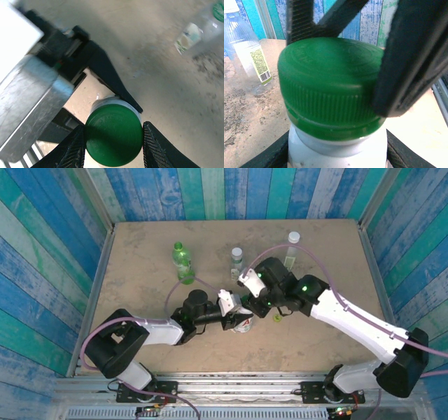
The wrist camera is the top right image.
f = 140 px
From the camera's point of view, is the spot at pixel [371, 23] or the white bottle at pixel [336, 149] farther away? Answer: spot at pixel [371, 23]
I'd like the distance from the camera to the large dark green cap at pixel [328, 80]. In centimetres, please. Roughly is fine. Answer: 4
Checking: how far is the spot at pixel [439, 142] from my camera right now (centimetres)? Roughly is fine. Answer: 23
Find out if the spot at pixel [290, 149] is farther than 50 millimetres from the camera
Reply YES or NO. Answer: YES.
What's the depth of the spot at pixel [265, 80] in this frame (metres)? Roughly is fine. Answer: 0.33
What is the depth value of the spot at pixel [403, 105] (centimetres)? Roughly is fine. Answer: 4
